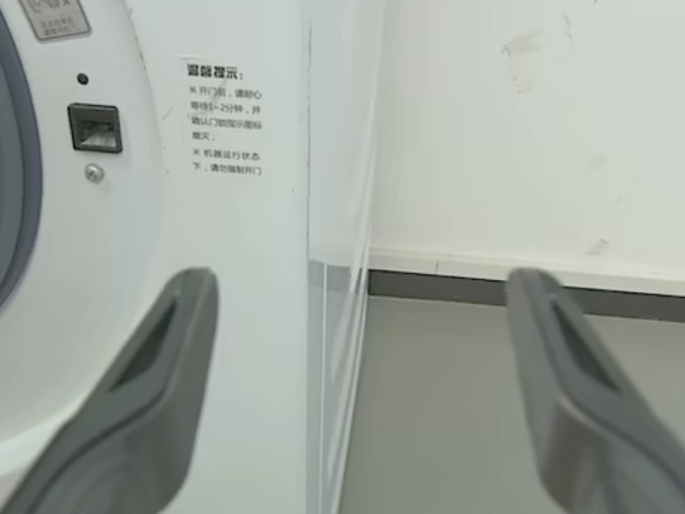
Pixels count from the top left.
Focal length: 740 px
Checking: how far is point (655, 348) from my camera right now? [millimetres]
961 millimetres, roughly.
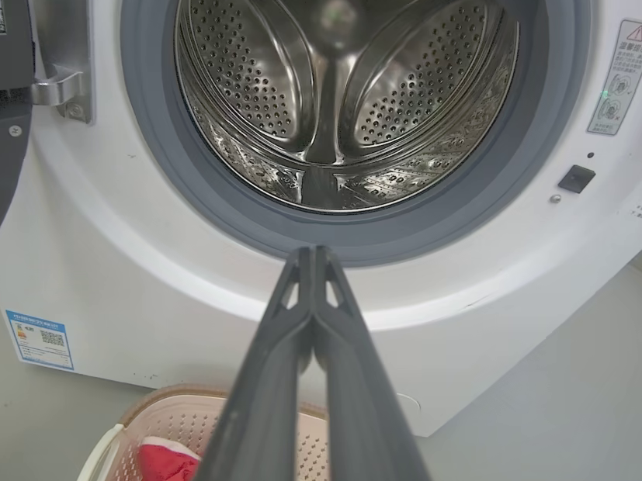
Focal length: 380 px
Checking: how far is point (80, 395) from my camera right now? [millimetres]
520 millimetres, roughly.
